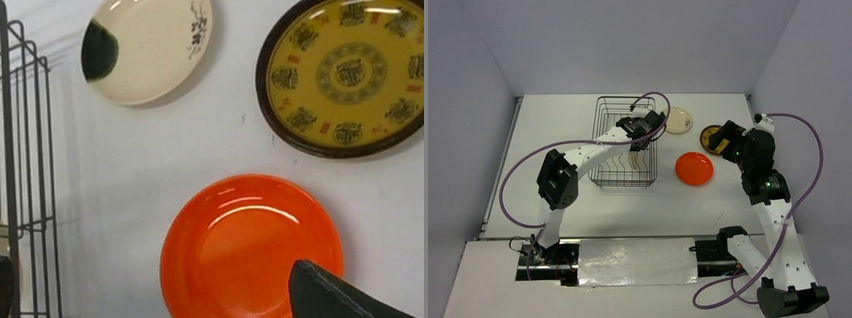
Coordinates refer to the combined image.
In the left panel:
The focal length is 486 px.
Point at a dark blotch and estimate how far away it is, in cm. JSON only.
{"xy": [99, 51], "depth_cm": 52.3}
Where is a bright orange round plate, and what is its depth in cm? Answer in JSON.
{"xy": [252, 265], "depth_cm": 40.3}
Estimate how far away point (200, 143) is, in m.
0.457
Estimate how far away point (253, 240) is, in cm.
40.7
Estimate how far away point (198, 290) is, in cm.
41.7
